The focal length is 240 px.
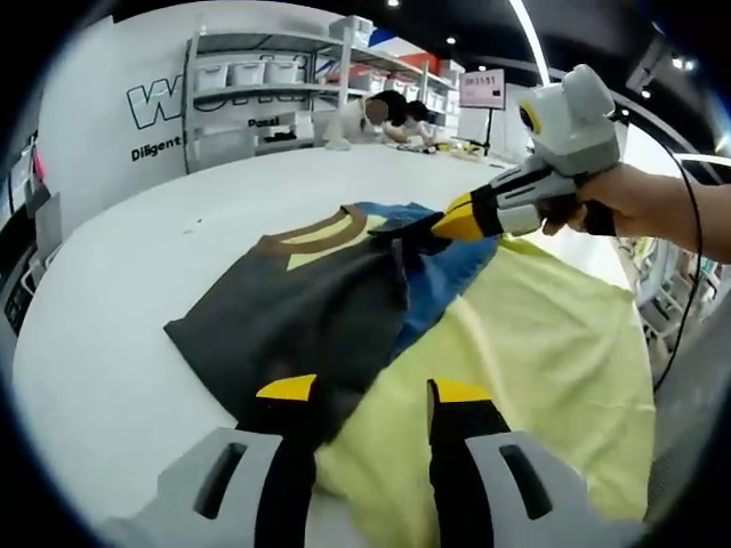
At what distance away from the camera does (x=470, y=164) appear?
2.951 ft

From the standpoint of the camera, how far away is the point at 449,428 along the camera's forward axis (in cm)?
6.6

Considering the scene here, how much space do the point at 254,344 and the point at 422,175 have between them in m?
0.57

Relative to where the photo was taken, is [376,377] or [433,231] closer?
[376,377]

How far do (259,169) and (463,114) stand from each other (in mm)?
4886

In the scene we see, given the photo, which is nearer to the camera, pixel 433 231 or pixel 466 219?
pixel 466 219

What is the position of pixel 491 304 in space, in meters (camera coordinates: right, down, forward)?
(0.101, 0.026, 0.186)

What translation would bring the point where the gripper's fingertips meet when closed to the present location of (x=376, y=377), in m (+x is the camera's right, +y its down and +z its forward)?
(0.005, 0.007, 0.003)

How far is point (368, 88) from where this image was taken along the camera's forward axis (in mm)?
2261

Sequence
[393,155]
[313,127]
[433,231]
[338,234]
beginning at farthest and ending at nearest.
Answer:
[313,127]
[393,155]
[338,234]
[433,231]

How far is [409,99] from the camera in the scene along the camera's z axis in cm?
277.9

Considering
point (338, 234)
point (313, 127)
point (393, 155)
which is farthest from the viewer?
point (313, 127)

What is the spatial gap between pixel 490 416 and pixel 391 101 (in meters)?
1.63

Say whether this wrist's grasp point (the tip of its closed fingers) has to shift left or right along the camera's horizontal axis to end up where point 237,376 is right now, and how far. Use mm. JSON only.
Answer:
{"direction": "left", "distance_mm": 71}

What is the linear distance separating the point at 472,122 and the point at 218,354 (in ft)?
17.05

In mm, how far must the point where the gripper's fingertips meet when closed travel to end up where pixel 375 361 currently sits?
9

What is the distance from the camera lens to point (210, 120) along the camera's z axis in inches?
63.71

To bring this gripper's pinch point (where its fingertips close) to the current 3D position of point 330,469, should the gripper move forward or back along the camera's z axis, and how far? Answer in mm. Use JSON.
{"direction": "back", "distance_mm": 43}

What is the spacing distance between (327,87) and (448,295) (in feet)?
8.17

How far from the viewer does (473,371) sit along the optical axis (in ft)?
0.43

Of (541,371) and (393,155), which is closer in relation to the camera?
(541,371)

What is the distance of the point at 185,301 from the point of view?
0.524 ft

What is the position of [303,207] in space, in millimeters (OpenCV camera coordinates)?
(-99, -97, 334)

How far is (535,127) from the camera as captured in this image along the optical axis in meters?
0.12

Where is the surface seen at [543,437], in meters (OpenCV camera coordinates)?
(0.099, 0.094, 0.088)

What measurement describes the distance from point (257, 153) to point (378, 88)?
1750 mm

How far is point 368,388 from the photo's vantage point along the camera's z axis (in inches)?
4.77
